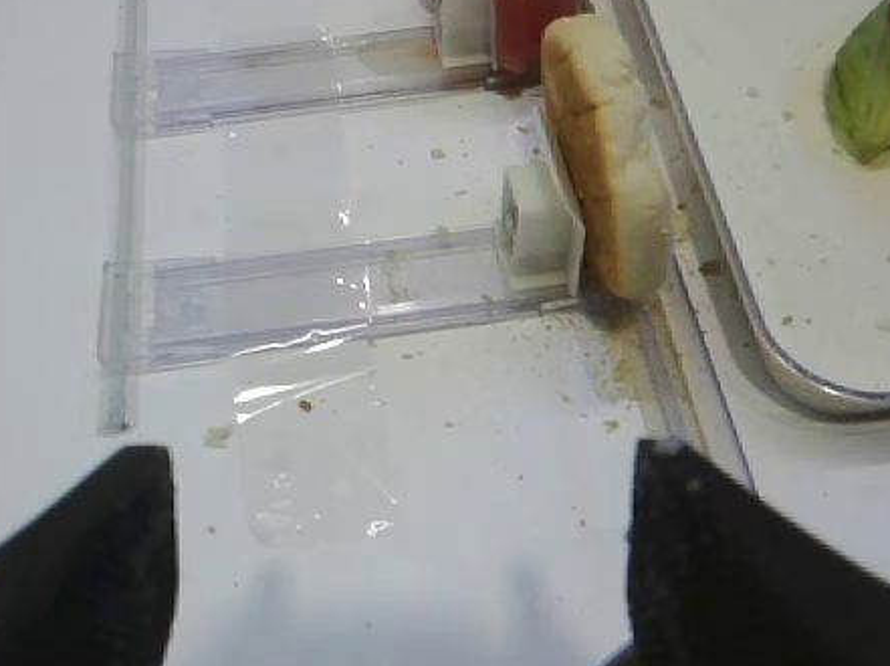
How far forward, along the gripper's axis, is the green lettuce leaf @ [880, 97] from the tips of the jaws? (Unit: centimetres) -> Approximately 24 cm.
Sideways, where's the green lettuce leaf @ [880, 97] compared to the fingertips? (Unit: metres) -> Right: 0.17 m.
